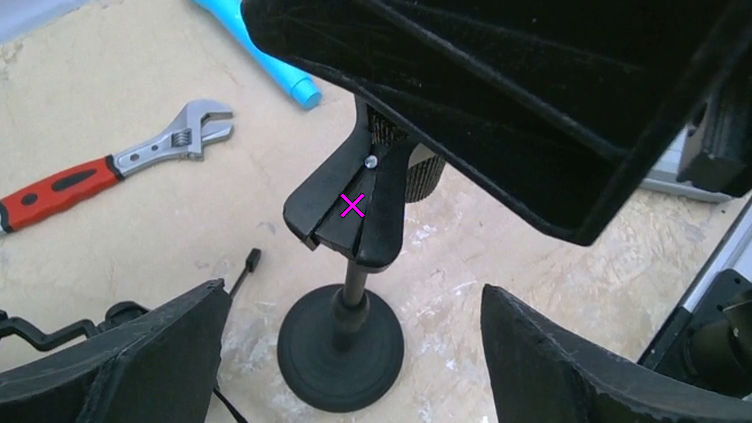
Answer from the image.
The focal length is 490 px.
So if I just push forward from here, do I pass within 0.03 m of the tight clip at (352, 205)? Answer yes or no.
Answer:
Yes
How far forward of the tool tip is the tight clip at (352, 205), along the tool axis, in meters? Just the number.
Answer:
0.025
